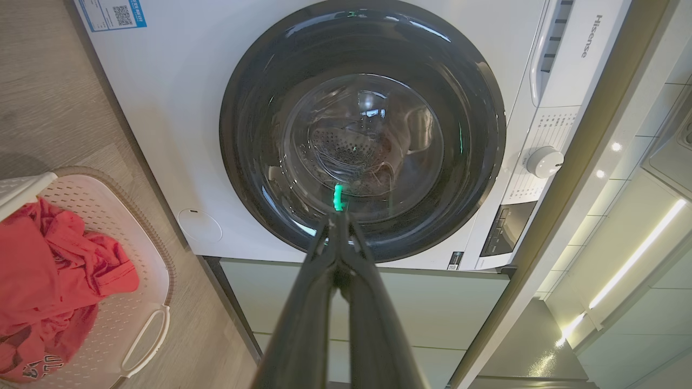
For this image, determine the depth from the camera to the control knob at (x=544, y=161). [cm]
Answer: It's roughly 42.1 cm from the lens.
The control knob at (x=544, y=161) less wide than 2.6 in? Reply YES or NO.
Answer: YES.
